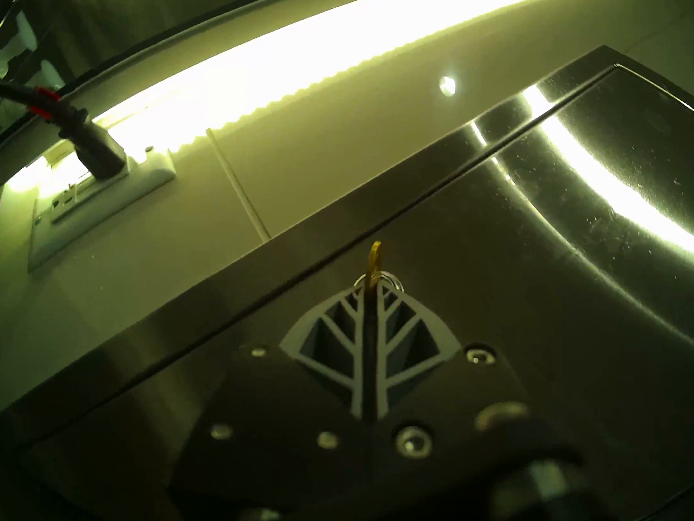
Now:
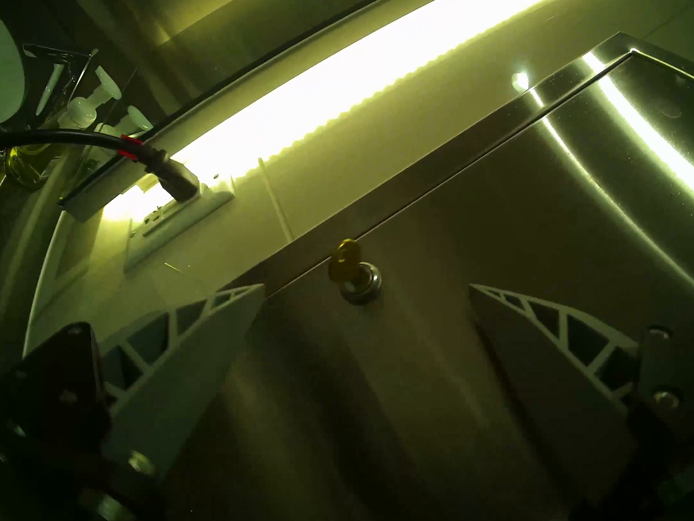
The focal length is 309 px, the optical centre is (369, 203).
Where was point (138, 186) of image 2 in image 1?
[45, 158]
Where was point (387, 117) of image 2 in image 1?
[371, 97]
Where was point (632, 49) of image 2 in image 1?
[616, 64]
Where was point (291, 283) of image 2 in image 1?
[278, 294]
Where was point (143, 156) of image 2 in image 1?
[59, 115]
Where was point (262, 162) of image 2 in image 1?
[212, 133]
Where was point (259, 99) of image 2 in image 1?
[210, 58]
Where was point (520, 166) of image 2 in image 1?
[532, 165]
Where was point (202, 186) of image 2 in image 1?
[130, 161]
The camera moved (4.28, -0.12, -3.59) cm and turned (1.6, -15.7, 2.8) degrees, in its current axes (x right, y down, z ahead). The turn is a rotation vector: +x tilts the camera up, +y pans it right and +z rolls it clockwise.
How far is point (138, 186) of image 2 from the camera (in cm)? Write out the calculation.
In image 1: (45, 158)
Lens distortion: too large to triangulate
Depth ≈ 32.8 cm
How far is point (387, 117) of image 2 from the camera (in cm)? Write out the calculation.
In image 1: (371, 97)
Lens distortion: small
With the camera's turn undone = (371, 97) rotated by (-1.6, 15.7, -2.8) degrees = (452, 101)
Disparity in x = 452 - 387 = 65 px
Pixels from centre = 452 - 369 = 83 px
Depth = (focal length * move right - pixels from centre * move ahead) / disparity = (309 * 4.28 - 83 * (-3.59)) / 65 = (1322.52 - (-297.97)) / 65 = 1620.49 / 65 = 24.9 cm
